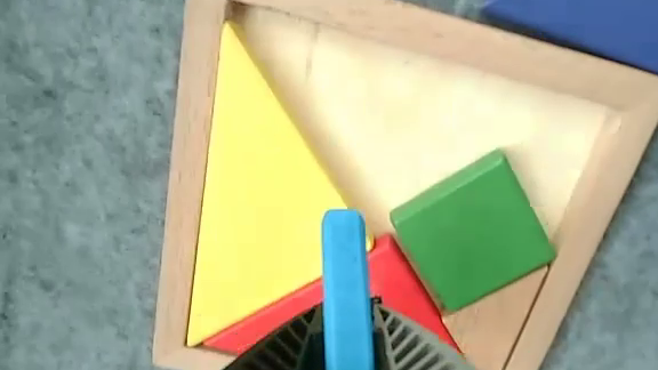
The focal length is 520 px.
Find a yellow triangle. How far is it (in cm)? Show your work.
Pixel: (257, 209)
Edge pixels: (205, 184), (342, 200)
Size in the image = sqrt((342 - 205)^2 + (200 - 184)^2) = 138 px
Physical size: about 3.8 cm
Depth = focal length * physical size / size in the image = 520 * 3.8 / 138 = 14.3 cm
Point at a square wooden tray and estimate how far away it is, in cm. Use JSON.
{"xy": [634, 119], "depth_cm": 13.3}
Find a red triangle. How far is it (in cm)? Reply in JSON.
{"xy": [400, 295], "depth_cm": 15.5}
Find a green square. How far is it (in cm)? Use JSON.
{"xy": [474, 230], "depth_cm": 14.5}
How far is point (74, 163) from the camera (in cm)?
15.0
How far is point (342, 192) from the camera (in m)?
0.145
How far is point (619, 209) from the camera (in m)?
0.153
